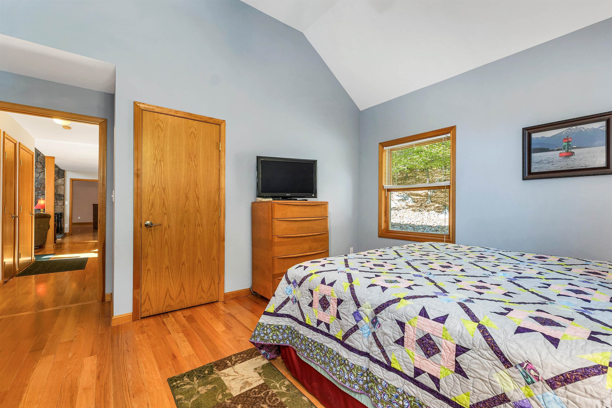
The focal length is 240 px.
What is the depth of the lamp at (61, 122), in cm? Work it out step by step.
Edge pixels: (53, 120), (70, 123)
Actual size ~ 26.5 cm
Size in the image = sqrt((70 - 53)**2 + (123 - 120)**2) = 17 px
Depth = focal length * actual size / size in the image = 240 * 26.5 / 17 = 374.1 cm
